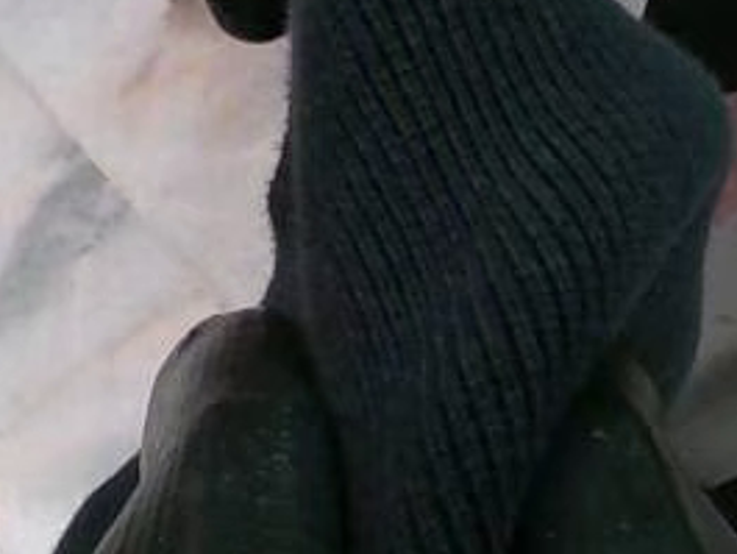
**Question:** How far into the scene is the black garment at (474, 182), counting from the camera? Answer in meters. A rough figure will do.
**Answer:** about 0.06 meters

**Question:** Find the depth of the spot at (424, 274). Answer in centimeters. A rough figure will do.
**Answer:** about 6 centimeters

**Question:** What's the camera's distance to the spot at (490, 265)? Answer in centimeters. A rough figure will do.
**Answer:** about 6 centimeters

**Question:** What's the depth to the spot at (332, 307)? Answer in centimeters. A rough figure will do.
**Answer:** about 7 centimeters

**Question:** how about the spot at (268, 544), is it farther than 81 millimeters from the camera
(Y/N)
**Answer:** N

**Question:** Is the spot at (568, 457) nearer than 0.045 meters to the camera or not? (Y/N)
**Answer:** N

